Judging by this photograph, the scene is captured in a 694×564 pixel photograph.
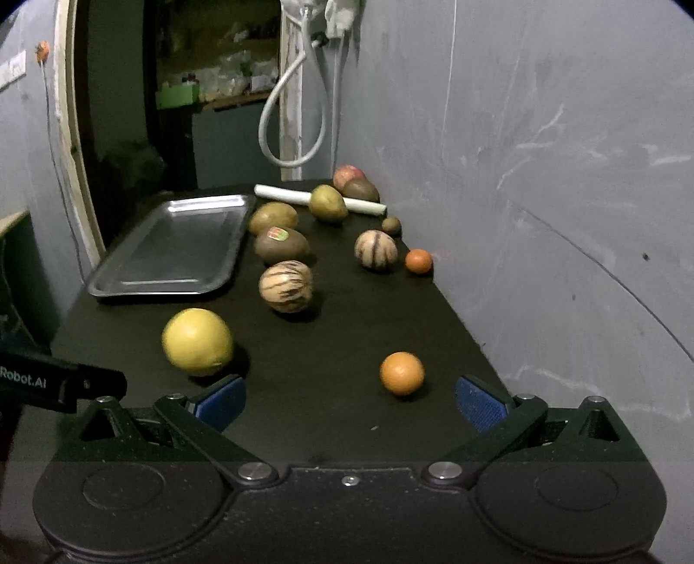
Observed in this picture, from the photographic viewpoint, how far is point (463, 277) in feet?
1.099

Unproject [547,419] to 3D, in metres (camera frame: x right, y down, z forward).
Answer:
(0.058, 0.036, 0.078)

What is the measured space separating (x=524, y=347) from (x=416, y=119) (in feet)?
1.037

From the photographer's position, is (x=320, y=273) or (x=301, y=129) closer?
(x=320, y=273)

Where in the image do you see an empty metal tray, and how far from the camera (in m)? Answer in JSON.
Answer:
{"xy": [174, 252], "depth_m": 0.423}

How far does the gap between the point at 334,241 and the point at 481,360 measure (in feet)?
0.874

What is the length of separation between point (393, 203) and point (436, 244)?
14.9cm

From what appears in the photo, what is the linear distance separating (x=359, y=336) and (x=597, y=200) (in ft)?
0.781

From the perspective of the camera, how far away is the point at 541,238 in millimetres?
216

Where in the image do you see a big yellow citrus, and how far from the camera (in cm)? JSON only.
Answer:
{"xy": [198, 342], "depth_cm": 23.1}

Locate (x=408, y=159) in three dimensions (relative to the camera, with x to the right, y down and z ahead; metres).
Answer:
(0.083, -0.197, 0.424)

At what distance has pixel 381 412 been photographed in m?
0.244

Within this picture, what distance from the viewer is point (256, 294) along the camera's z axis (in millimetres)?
354

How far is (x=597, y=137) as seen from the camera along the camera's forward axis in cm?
14.2

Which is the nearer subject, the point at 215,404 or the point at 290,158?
the point at 215,404

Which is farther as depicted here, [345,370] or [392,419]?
[345,370]

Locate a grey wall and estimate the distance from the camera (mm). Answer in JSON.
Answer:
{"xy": [542, 174], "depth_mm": 200}

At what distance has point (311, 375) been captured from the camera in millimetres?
272

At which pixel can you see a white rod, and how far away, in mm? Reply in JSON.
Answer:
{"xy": [292, 195], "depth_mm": 553}

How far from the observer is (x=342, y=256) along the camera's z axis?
1.407ft

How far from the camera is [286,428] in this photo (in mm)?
228
